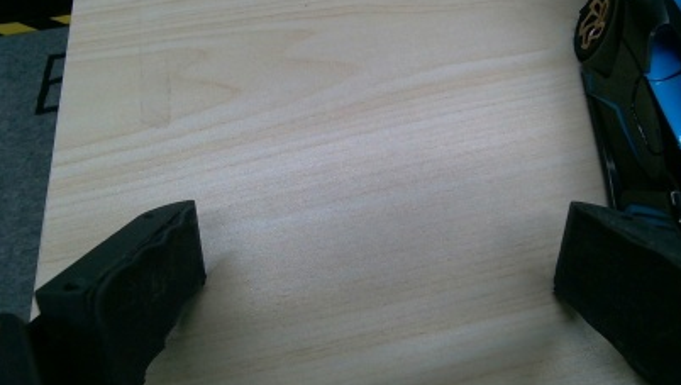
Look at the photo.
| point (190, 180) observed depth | 11 centimeters |
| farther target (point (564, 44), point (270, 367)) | point (564, 44) |
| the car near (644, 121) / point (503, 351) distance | 7 centimeters |
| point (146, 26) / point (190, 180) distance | 7 centimeters |
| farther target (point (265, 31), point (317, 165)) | point (265, 31) |
